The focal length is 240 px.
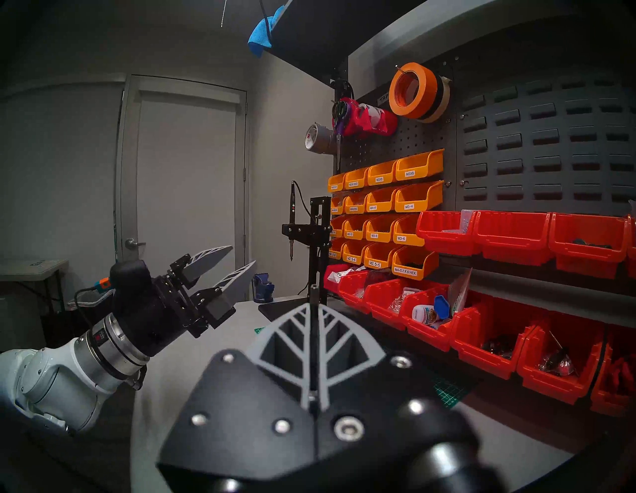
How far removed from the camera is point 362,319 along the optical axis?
71.6cm

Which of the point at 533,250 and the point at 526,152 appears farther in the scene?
the point at 526,152

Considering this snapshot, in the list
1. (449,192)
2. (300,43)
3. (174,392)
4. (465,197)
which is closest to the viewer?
(174,392)

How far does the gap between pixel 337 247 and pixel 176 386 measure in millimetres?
584

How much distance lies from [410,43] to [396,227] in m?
0.657

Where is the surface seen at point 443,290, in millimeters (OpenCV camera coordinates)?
(273, 97, 491)

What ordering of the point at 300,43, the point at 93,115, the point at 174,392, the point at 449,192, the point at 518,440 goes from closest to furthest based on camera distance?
the point at 518,440, the point at 174,392, the point at 449,192, the point at 300,43, the point at 93,115

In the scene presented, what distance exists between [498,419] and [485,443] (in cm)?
6.3

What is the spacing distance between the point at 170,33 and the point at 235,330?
2647mm

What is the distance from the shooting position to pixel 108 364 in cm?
23.0

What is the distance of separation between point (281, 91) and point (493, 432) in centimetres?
199.7

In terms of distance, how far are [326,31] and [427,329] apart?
869mm

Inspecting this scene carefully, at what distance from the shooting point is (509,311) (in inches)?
15.59

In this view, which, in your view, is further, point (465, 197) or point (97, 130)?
point (97, 130)

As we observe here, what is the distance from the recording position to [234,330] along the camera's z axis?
626 millimetres

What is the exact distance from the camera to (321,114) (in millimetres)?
1206

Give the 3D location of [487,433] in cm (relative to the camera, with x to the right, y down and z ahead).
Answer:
(25.1, 27.4, 27.8)

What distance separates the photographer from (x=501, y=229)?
1.195 feet

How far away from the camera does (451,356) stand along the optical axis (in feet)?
1.633

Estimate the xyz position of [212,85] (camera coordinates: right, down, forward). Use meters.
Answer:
(-0.921, -1.453, 2.011)

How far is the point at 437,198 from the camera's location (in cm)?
52.8

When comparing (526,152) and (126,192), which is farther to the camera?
(126,192)

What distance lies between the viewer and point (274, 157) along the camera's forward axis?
5.799ft
